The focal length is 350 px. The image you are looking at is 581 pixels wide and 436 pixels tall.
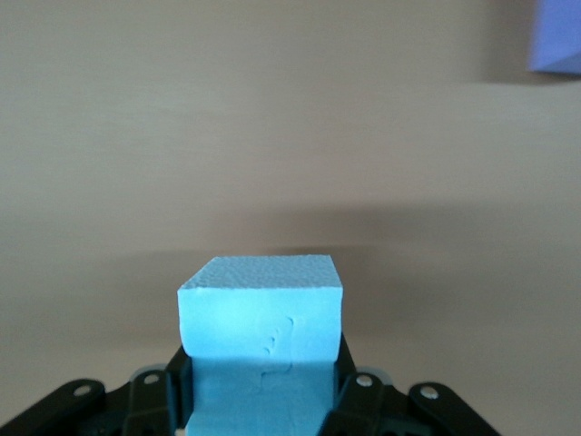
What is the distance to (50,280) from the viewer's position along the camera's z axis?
26.4cm

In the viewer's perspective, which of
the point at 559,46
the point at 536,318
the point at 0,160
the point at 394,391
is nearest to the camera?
the point at 394,391

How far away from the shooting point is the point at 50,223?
258 mm

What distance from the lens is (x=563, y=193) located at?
26.6 cm

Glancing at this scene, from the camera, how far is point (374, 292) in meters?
0.273

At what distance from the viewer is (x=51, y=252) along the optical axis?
0.261m

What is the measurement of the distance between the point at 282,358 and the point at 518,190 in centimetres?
23.7

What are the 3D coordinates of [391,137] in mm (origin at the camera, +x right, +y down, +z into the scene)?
(72, -60, 256)

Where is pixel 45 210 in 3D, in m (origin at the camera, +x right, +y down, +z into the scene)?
(-0.182, -0.007, 0.256)

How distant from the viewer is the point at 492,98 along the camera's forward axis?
0.832 feet

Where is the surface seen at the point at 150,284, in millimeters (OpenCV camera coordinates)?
(-109, 50, 267)

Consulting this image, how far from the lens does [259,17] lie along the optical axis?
24.1 cm

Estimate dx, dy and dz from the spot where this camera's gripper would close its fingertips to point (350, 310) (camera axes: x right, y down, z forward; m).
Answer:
(0.056, 0.011, 0.111)

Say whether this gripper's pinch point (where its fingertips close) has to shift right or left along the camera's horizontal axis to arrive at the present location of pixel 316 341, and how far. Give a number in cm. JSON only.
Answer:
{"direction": "right", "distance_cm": 1.9}

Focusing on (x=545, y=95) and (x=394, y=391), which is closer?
(x=394, y=391)

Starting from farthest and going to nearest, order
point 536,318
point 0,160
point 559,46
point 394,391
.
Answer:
point 536,318, point 0,160, point 559,46, point 394,391

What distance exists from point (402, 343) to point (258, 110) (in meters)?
0.212

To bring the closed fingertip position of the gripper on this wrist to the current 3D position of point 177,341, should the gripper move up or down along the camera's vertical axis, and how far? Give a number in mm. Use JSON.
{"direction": "down", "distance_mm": 36}

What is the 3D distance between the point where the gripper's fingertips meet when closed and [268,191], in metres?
0.125

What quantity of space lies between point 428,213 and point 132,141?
22.4cm

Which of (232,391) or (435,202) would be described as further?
(435,202)

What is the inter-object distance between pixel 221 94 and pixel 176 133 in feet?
0.140

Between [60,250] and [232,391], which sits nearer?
[232,391]

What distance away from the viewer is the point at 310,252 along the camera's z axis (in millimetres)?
267

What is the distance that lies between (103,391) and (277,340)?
5.8 cm

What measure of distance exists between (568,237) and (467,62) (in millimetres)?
157

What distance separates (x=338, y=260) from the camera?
0.880ft
